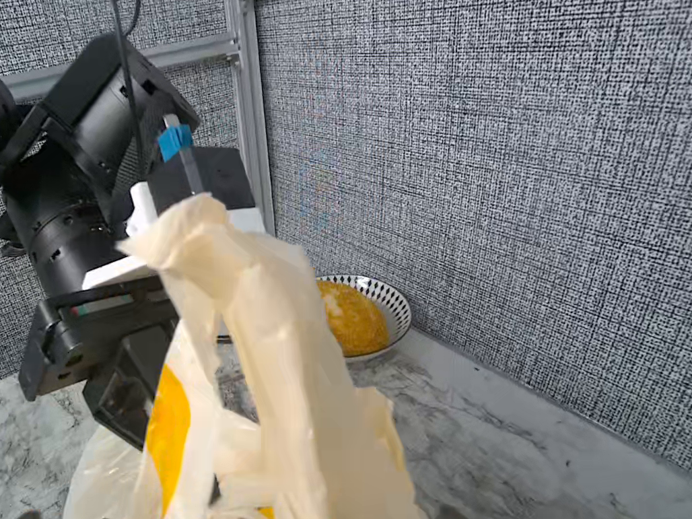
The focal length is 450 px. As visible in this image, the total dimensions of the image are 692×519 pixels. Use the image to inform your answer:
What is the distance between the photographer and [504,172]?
59.5 centimetres

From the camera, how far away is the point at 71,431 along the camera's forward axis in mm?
549

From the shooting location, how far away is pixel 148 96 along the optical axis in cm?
22.6

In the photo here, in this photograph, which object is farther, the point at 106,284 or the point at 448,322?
the point at 448,322

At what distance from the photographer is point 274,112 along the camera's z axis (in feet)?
2.85

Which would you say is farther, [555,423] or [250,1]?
[250,1]

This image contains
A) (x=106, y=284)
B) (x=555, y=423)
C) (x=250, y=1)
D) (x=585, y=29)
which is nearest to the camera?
(x=106, y=284)

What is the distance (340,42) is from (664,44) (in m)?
0.39

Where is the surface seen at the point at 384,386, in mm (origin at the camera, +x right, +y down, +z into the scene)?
(45, 161, 633)

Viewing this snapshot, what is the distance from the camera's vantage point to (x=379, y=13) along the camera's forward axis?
640 millimetres

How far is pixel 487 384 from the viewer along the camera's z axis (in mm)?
641

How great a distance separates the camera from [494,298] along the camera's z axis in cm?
65.4

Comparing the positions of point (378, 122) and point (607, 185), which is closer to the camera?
point (607, 185)

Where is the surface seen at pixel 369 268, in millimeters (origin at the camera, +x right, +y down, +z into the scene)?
(31, 16, 813)

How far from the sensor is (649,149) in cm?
49.0

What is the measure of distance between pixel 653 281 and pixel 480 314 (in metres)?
0.20

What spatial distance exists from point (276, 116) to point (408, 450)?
23.68 inches

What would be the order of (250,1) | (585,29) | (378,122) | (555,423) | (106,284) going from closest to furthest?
(106,284) < (585,29) < (555,423) < (378,122) < (250,1)

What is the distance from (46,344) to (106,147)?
101 millimetres

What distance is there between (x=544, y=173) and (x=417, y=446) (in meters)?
0.32

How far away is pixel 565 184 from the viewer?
0.55m

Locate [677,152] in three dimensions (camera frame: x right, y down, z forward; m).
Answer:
(0.277, -0.085, 0.477)
